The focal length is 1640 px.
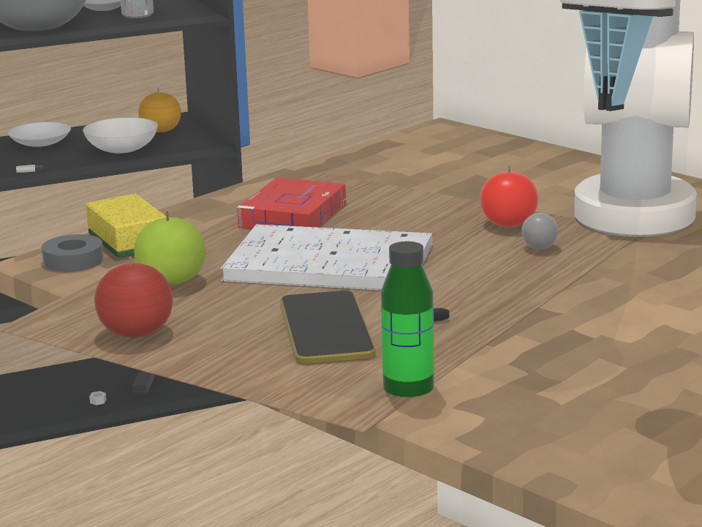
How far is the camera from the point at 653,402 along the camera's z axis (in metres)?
1.435

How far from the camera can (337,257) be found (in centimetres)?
174.4

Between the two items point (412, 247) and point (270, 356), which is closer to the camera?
point (412, 247)

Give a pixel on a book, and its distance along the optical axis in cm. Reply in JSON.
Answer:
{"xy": [316, 256], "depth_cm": 174.8}

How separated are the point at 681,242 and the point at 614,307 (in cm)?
20.3

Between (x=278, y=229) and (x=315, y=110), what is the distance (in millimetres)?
2858

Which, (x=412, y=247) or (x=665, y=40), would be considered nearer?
(x=412, y=247)

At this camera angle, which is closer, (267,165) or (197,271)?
(197,271)

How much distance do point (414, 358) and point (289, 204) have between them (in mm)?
476

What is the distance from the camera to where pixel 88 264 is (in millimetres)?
1775

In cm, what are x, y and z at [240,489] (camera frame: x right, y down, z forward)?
(-17.5, 35.9, 260.9)

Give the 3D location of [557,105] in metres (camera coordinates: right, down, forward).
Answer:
(0.269, -0.205, 2.131)

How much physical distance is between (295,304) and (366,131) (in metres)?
2.836

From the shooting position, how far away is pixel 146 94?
487.6 cm

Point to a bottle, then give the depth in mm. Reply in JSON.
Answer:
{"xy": [407, 323], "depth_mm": 1430}

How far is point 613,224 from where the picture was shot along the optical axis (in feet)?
5.961

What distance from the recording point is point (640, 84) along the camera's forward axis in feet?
5.803

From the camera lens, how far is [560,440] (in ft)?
4.503

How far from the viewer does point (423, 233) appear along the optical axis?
1806mm
